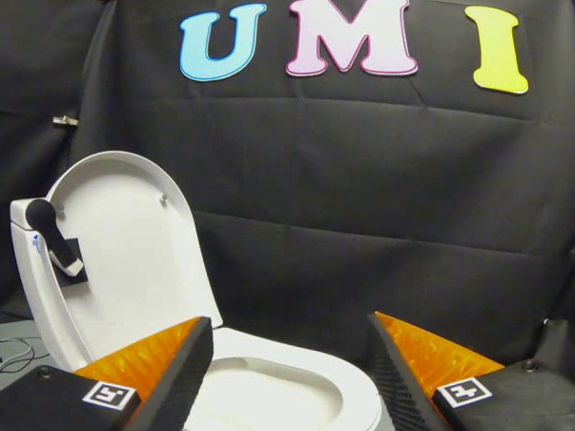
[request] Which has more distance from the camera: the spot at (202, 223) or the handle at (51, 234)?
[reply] the spot at (202, 223)
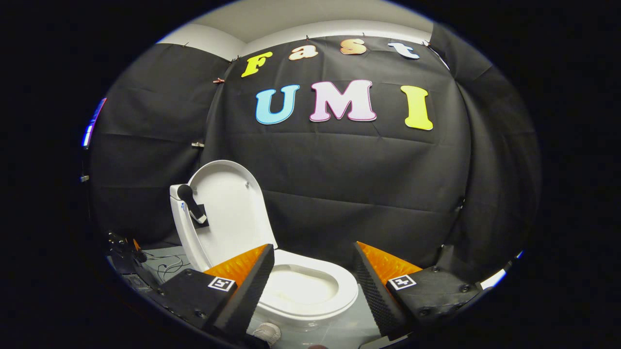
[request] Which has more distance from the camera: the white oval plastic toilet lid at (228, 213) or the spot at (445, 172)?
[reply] the spot at (445, 172)
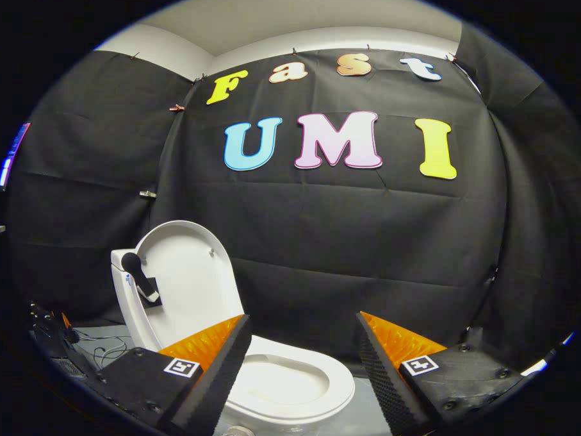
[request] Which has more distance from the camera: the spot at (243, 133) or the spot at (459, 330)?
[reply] the spot at (243, 133)
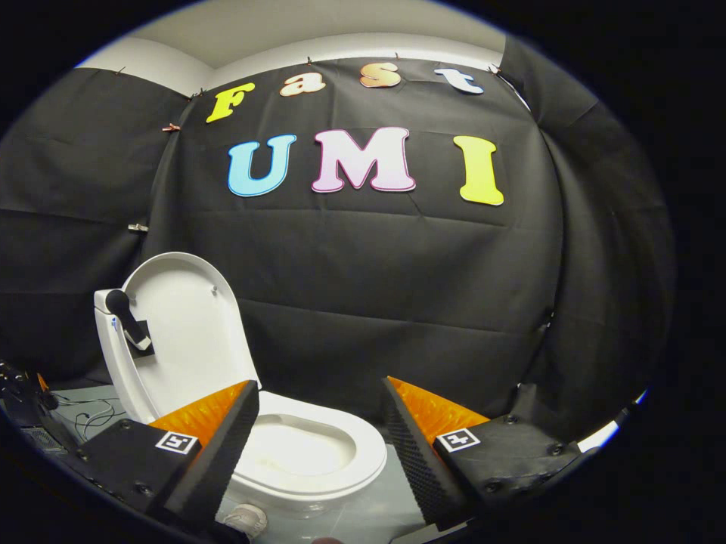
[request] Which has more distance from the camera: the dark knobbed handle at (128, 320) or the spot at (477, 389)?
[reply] the spot at (477, 389)
